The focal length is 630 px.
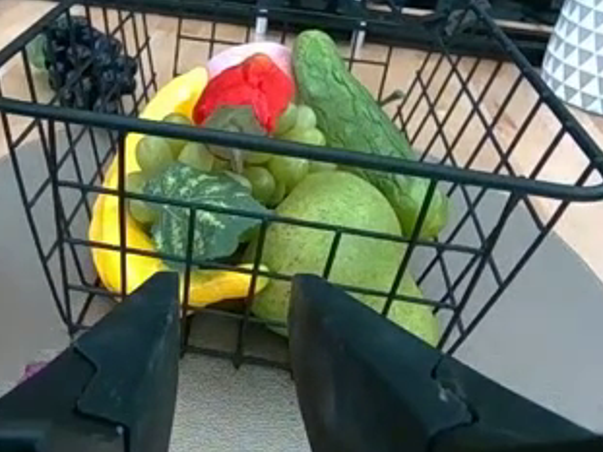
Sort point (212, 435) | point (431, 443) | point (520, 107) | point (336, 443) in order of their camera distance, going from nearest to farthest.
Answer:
point (431, 443), point (336, 443), point (212, 435), point (520, 107)

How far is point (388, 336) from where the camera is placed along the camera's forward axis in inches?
3.25

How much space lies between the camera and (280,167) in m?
0.31

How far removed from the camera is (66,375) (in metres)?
0.07

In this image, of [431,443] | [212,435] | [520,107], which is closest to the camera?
[431,443]

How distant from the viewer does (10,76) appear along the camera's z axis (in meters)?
0.50

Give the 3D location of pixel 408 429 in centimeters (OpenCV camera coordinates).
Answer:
(1.0, 2.0, 6.5)

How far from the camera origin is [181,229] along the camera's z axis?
260 mm

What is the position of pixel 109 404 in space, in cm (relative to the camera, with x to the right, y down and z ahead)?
(-1.9, 1.8, 6.1)

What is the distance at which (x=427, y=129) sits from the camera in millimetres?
556

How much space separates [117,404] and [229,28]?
67.1 centimetres

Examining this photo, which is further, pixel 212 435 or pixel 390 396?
pixel 212 435

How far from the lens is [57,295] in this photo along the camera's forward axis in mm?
286

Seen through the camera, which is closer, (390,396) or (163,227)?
(390,396)

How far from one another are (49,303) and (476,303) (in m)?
0.23

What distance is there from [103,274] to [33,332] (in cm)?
4.7

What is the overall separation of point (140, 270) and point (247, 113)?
0.308ft

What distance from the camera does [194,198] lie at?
26.8 cm

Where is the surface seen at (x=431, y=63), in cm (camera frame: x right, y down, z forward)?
(12.9, -16.8, 67.3)

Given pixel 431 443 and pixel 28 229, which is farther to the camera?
pixel 28 229

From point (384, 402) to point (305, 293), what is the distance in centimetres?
3.1

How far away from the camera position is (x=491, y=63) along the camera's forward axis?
68.2 centimetres

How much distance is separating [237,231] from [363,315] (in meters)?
0.18
